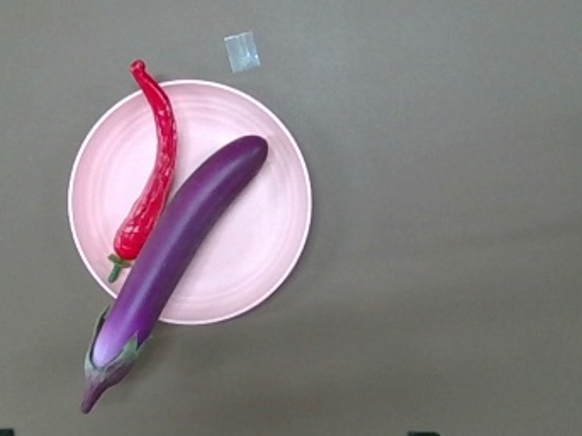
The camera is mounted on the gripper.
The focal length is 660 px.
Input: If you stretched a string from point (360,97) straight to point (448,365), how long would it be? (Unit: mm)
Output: I'd say 235 mm.
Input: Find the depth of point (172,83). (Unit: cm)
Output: Its depth is about 52.1 cm.
